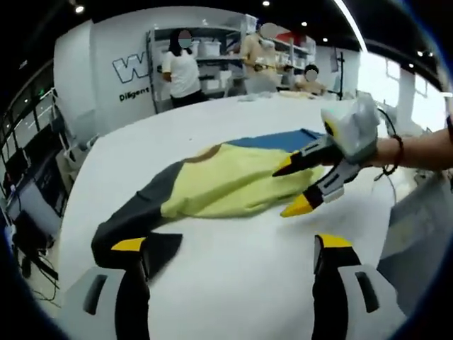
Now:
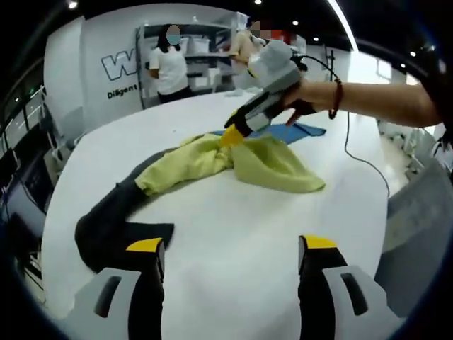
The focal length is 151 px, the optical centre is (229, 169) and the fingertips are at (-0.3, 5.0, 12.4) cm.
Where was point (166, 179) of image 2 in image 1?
[187, 191]
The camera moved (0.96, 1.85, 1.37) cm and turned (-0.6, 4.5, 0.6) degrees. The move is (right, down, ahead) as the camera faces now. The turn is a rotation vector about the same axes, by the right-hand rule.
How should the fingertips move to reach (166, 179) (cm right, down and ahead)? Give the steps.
Match in image 1: (187, 191)
Lens distortion: too large to triangulate
Depth by eye ≈ 23.0 cm
Right of the camera ≈ -10.3 cm
Down from the camera ≈ 1.6 cm
From the fingertips = (right, down, depth) − fingertips = (-10.3, 1.6, 23.0) − (-0.3, 5.0, 12.4) = (-10.0, -3.4, 10.6) cm
Between the fingers? no
